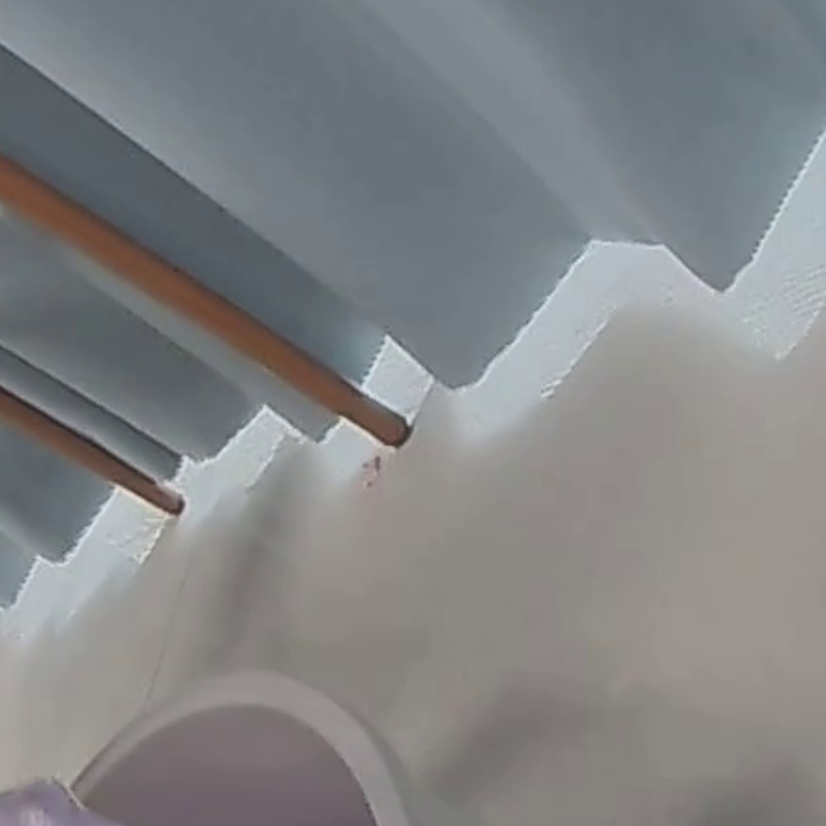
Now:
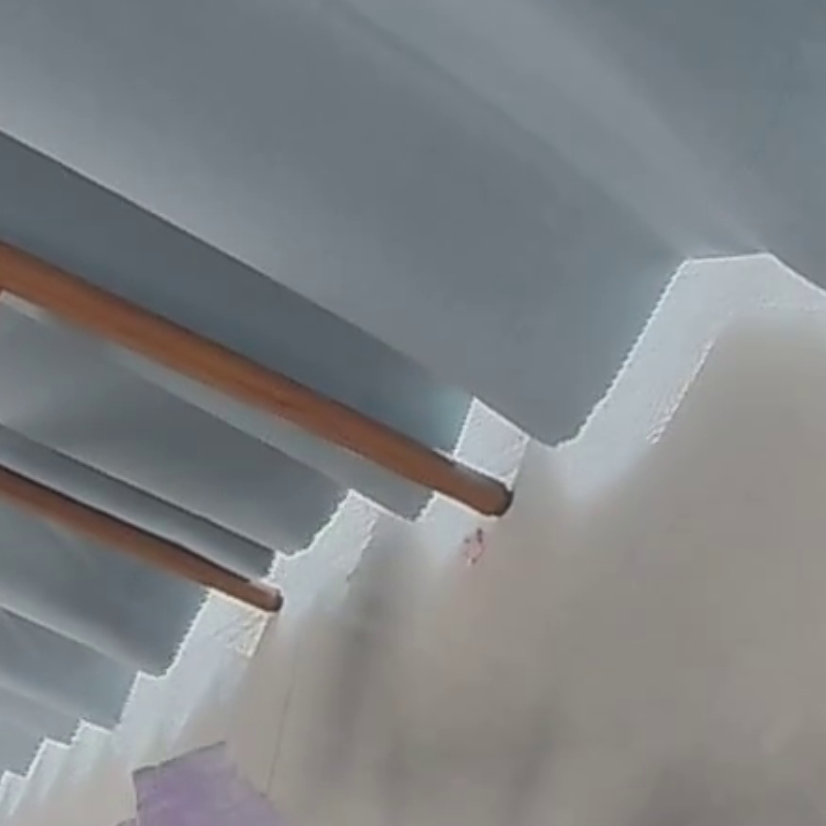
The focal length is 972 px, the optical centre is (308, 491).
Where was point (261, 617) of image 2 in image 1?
[162, 518]
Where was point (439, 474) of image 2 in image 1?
[347, 403]
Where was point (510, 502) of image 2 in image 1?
[408, 436]
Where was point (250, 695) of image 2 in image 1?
[142, 591]
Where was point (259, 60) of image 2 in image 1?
[238, 9]
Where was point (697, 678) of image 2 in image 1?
[553, 610]
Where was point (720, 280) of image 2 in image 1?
[621, 264]
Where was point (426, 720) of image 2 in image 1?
[308, 626]
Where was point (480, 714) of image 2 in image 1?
[358, 625]
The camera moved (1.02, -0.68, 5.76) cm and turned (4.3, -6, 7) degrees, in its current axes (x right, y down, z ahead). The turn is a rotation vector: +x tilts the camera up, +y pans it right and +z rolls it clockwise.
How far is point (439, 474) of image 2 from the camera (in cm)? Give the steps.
Match in image 1: (347, 403)
Lens distortion: small
With the camera's turn undone = (347, 403) rotated by (-4.3, 6, -7) degrees = (443, 465)
Disparity in y = 465 - 474 = -9 px, too small to triangulate
Depth: about 67.7 cm
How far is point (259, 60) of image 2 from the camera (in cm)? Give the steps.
Match in image 1: (238, 9)
Lens distortion: too large to triangulate
Depth: about 47.0 cm
